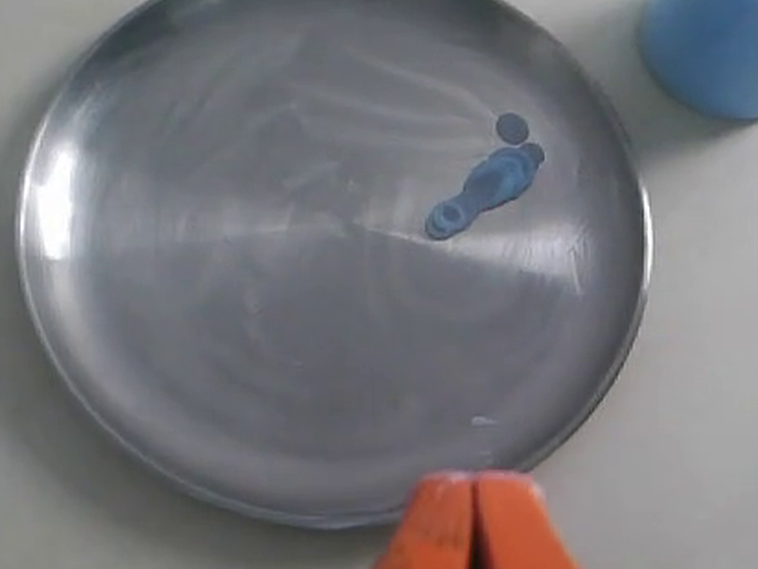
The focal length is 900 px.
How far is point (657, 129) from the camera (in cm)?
43.3
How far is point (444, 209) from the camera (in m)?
0.401
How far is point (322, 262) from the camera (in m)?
0.384
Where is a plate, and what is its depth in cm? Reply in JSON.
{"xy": [333, 220], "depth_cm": 39.2}
